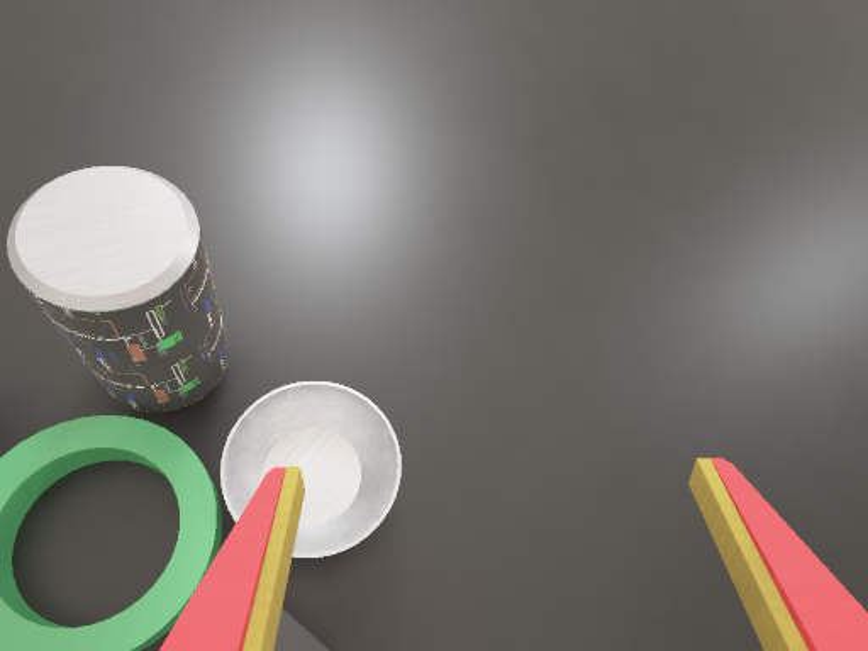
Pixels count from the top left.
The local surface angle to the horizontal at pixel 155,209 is 0°.
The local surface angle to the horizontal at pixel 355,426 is 46°.
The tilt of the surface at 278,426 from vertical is 46°.
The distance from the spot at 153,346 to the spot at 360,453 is 12 centimetres.
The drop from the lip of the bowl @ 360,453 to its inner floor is 2 centimetres.
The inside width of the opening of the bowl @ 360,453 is 8 centimetres.
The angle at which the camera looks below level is 61°.
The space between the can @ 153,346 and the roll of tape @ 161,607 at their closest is 1 centimetre.
